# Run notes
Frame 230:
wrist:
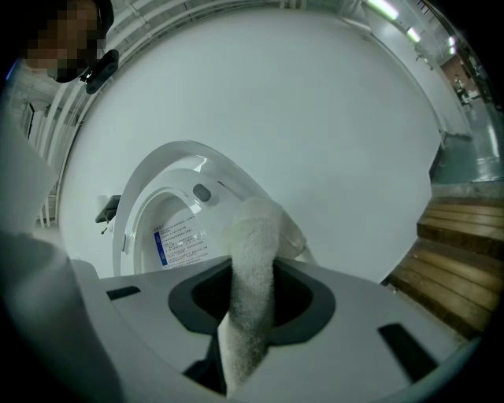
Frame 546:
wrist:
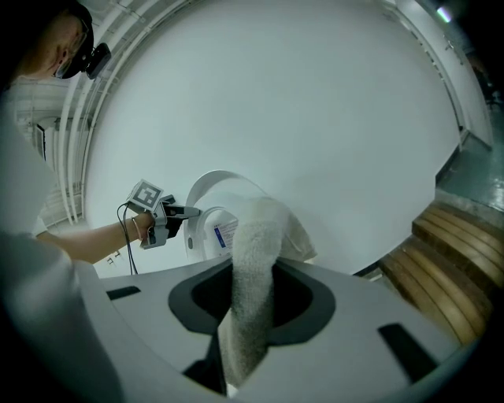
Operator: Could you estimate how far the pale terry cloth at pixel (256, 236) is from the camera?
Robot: Approx. 9.2 centimeters
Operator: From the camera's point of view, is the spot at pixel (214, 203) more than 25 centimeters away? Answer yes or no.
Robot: Yes
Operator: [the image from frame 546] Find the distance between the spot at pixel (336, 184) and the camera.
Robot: Approx. 44.2 centimeters
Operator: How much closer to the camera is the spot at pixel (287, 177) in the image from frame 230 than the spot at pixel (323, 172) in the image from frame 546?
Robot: 14.1 centimeters
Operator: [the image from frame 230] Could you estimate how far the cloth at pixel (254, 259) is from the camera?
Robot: Approx. 8.6 centimeters
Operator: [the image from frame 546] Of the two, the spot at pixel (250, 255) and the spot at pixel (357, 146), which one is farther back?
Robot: The spot at pixel (357, 146)
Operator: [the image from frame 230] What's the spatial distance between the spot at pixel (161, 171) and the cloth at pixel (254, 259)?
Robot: Approx. 32.5 centimeters
